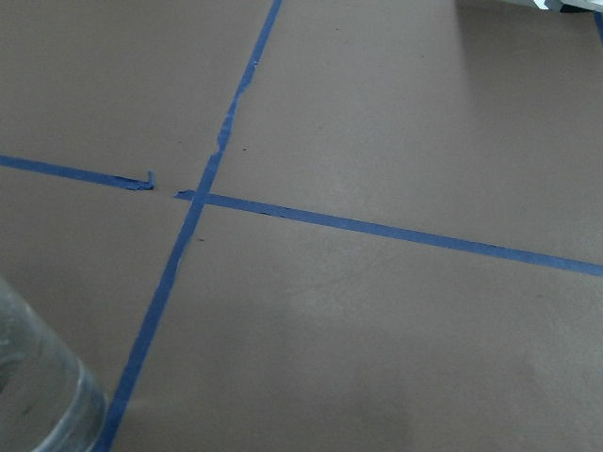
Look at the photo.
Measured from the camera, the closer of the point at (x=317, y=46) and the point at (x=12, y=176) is the point at (x=12, y=176).
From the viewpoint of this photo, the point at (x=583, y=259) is thirty-four centimetres away.
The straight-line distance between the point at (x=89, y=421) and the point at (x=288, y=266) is fifteen centimetres.
